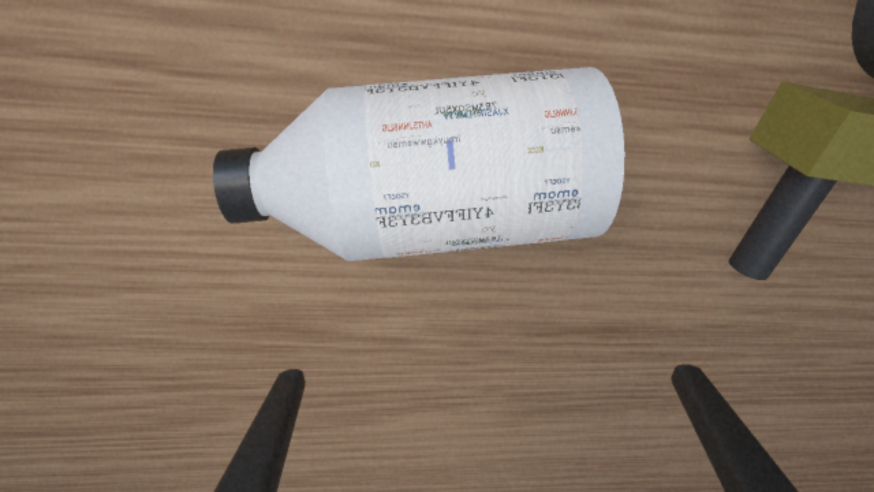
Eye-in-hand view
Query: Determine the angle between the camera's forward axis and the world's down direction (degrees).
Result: 35 deg.
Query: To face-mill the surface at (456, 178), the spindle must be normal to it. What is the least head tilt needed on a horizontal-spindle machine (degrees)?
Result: 70 deg.
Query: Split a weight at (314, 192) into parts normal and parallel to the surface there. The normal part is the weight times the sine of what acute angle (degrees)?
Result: 50 deg.
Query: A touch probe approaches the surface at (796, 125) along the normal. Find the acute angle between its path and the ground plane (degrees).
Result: 0 deg.
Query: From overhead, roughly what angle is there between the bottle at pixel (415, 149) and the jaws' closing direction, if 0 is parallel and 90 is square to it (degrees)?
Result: 2 deg.
